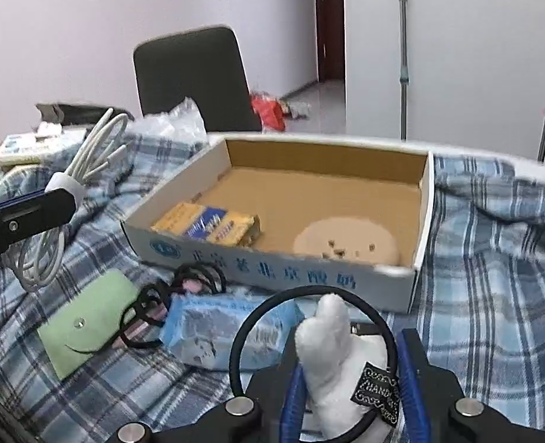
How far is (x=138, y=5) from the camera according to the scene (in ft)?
5.848

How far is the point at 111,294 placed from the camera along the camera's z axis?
27.3cm

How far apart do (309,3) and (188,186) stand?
4033 mm

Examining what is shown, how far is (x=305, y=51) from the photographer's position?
12.284 ft

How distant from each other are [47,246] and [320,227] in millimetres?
203

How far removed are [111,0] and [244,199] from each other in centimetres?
194.9

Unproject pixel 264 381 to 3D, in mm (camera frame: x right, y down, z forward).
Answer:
(-3, 42, 89)

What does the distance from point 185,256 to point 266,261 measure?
74mm

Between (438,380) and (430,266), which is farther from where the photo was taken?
(430,266)

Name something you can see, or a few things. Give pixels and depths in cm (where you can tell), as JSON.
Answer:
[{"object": "green pouch", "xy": [85, 328], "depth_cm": 24.6}, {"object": "dark chair", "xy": [194, 79], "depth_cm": 110.3}, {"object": "small white plush charm", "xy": [342, 370], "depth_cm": 9.8}, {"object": "cardboard box", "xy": [413, 228]}, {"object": "yellow-and-blue packet", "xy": [210, 226], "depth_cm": 30.8}, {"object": "blue tissue pack", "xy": [226, 328]}]

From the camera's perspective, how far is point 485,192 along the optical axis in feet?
1.005

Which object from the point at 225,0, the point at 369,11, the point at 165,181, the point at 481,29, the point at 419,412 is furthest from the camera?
the point at 225,0

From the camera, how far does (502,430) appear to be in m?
0.055

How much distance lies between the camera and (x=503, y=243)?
0.827 feet

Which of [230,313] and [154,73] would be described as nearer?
[230,313]

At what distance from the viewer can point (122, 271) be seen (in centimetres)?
31.0

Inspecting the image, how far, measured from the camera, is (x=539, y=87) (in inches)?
39.46

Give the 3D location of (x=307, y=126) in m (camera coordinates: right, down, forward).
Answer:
(0.268, -0.768, 2.872)
